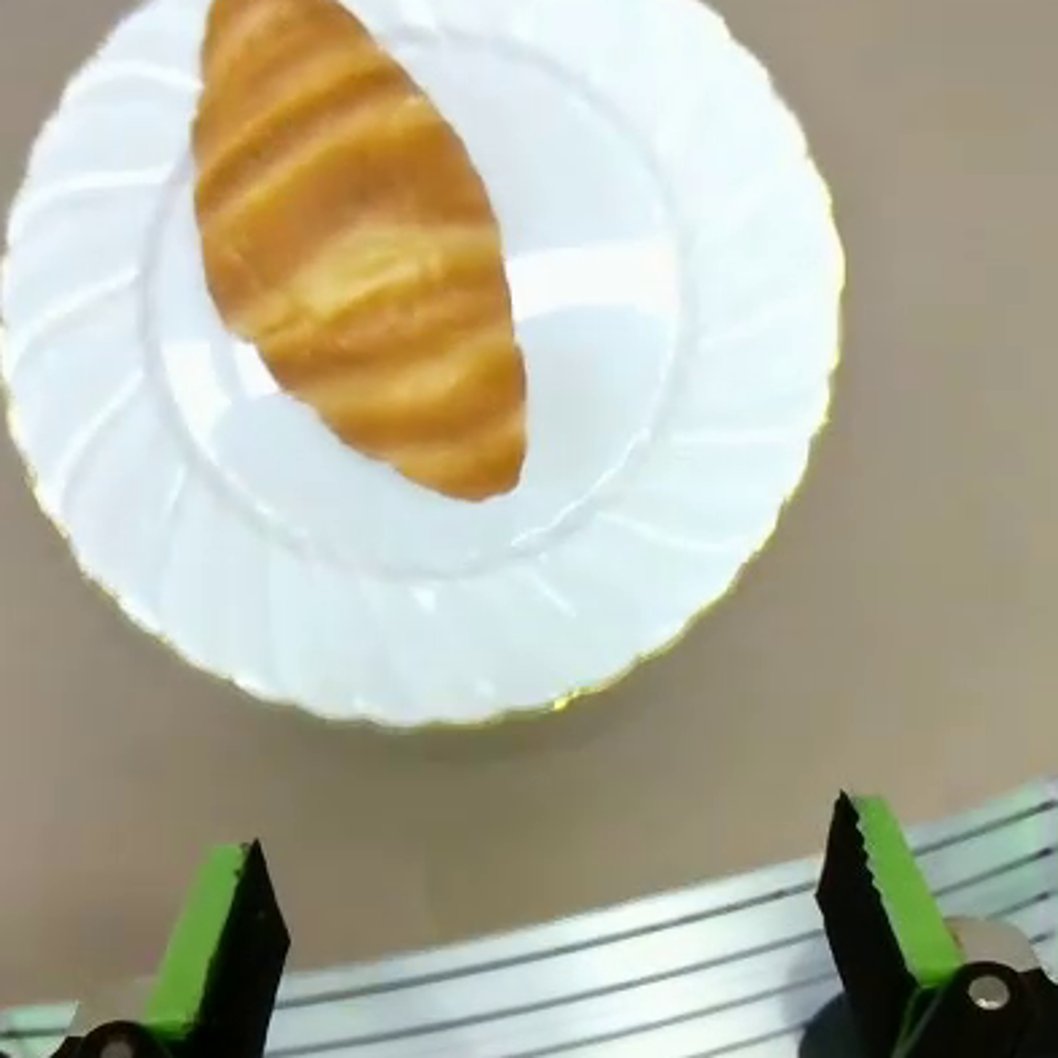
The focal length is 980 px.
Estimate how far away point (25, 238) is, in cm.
23.0
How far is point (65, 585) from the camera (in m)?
0.261
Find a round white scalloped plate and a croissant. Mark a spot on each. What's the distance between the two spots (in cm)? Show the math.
Round white scalloped plate: pixel (685, 456), depth: about 25.5 cm
Croissant: pixel (359, 227), depth: about 20.4 cm
Difference in the image plane: about 9.3 cm
Depth difference = 25.5 - 20.4 = 5.1 cm
Distance = sqrt(difference in the image plane^2 + depth difference^2) = sqrt(9.3^2 + 5.1^2) = 10.6 cm
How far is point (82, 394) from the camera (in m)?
0.240
